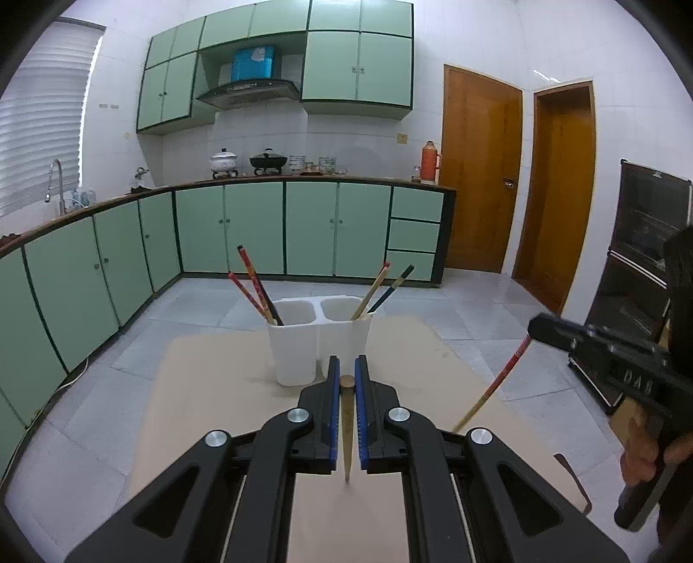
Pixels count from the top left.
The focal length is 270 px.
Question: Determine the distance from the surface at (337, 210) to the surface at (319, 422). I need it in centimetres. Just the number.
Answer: 179

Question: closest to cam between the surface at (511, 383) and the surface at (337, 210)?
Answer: surface at (511, 383)

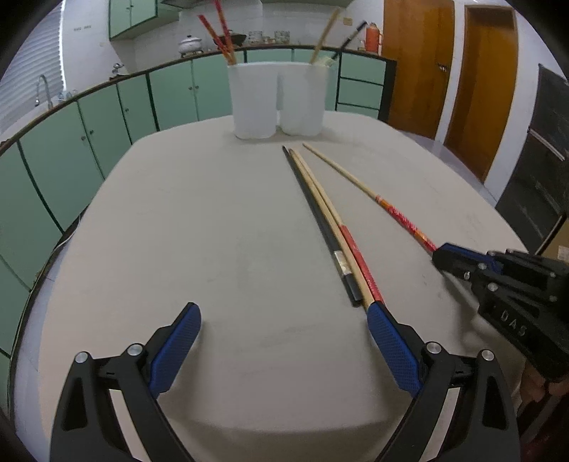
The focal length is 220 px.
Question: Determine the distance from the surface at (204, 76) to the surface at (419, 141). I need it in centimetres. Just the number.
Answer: 219

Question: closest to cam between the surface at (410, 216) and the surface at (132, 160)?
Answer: surface at (410, 216)

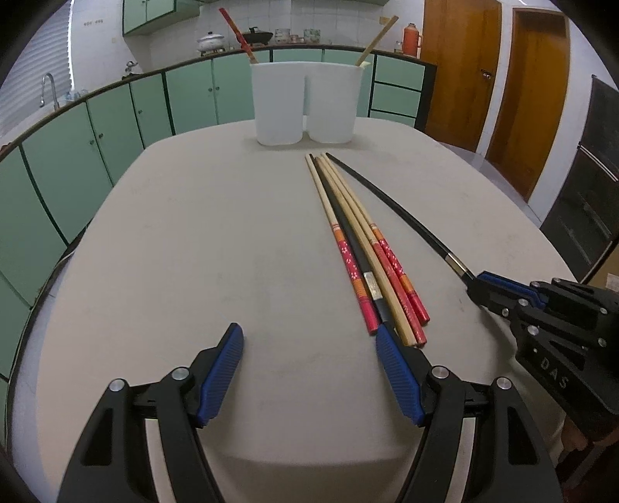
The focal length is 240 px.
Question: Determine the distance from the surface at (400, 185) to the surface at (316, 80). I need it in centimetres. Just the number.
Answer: 17

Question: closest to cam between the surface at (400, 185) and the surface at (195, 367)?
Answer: surface at (195, 367)

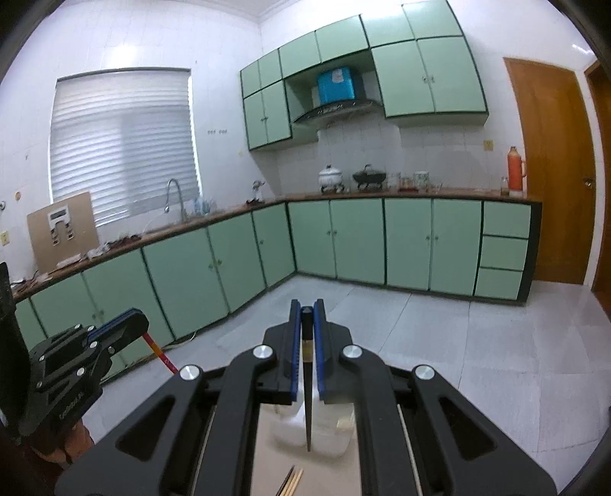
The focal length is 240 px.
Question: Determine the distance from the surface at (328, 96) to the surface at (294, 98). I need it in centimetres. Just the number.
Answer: 38

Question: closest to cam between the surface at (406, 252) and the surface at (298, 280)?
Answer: surface at (406, 252)

